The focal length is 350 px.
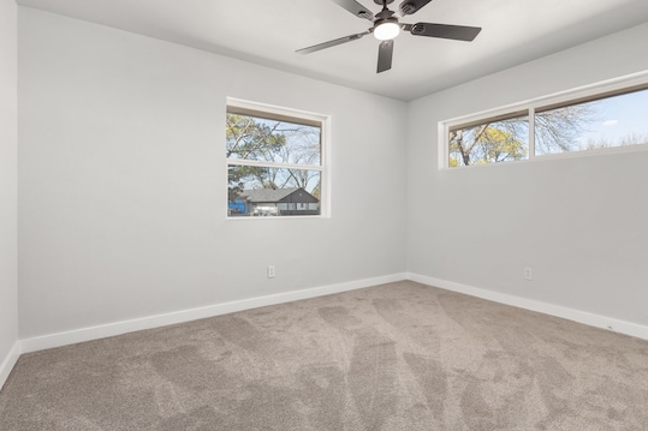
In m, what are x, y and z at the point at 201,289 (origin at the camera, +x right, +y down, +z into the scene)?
(-1.14, 0.69, 3.40)

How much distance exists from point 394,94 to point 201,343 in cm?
360

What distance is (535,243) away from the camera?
3426mm

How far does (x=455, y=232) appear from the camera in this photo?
4.22 metres

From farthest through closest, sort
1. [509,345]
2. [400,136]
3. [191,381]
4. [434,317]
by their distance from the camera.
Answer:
1. [400,136]
2. [434,317]
3. [509,345]
4. [191,381]

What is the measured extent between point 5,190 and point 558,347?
3.94 m

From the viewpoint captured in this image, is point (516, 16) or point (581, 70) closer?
point (516, 16)

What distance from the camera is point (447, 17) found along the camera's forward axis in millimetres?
2595

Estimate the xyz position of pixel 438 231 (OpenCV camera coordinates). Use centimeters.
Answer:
(147, 19, 444)

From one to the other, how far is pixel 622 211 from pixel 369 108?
2865mm

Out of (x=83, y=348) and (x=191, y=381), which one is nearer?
(x=191, y=381)

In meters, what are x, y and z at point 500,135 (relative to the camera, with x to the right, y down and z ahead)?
(2.00, -0.91, 3.83)

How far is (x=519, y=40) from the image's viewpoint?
2914 millimetres

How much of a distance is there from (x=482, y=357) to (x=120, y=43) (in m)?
3.71

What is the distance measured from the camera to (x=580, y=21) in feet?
8.42

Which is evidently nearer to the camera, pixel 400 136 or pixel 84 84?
pixel 84 84

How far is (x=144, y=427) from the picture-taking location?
178 cm

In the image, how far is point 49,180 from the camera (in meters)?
2.74

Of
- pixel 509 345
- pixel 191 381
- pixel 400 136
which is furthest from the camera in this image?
pixel 400 136

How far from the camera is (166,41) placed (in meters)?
3.13

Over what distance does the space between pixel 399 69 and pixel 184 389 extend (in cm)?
336

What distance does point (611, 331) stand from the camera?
2848 millimetres

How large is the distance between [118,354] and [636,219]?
410cm
